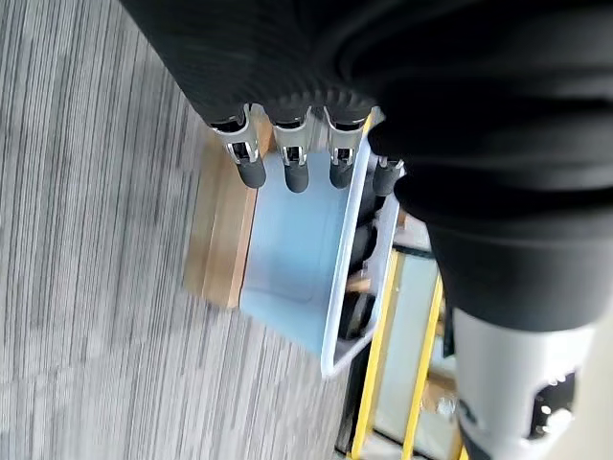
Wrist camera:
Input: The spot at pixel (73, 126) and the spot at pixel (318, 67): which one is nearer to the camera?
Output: The spot at pixel (318, 67)
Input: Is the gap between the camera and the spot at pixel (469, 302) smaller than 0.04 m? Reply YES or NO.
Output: NO
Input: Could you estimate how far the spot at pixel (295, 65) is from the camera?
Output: 0.078 m
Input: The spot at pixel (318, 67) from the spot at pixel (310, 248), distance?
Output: 0.514 m
